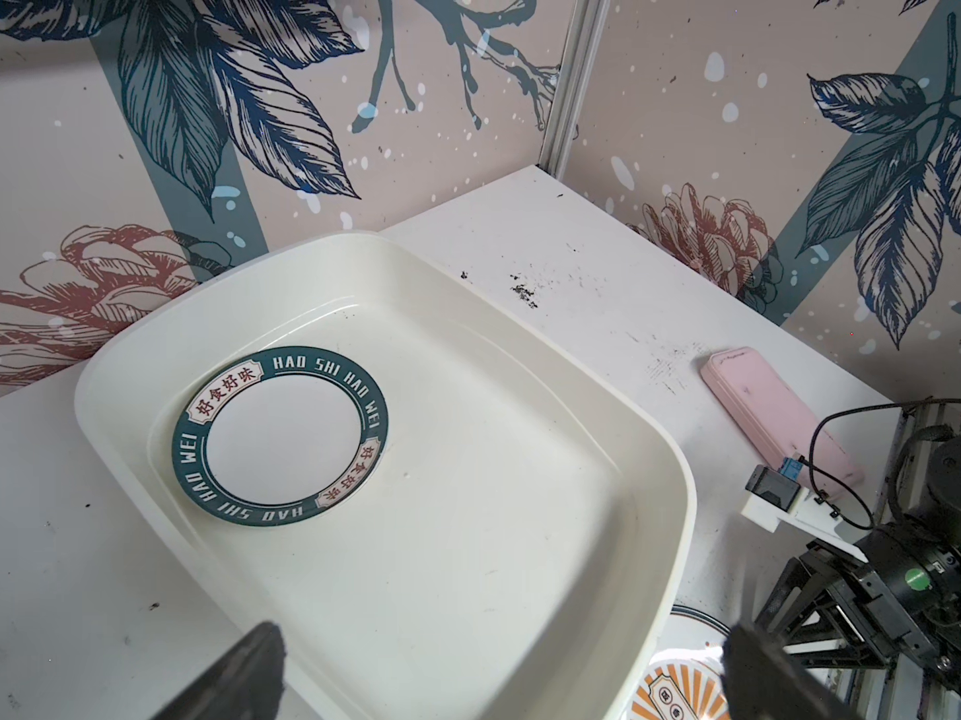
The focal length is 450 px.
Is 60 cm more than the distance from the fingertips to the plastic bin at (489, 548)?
Yes
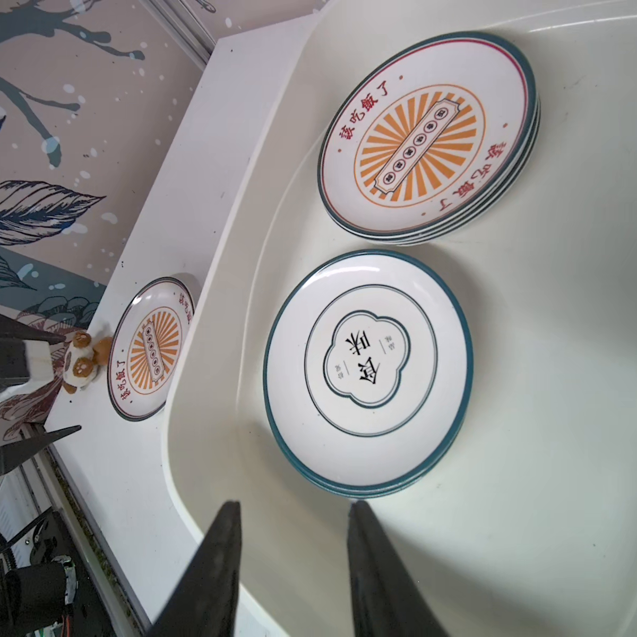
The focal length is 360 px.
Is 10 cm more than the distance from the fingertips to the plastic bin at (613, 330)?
No
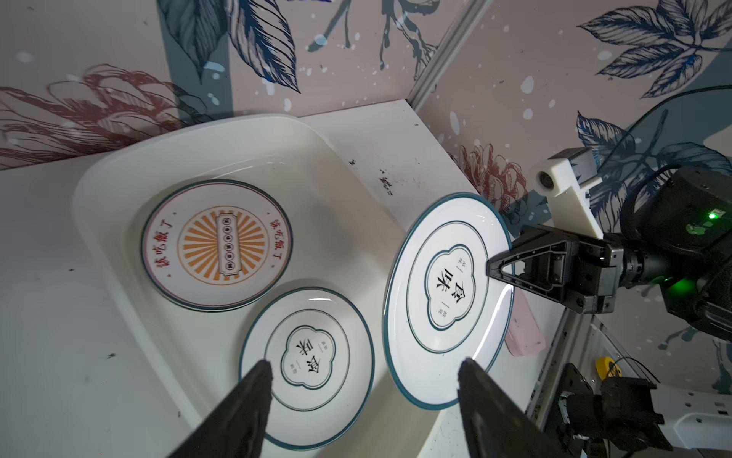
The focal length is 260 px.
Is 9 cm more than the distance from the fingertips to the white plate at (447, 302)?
No
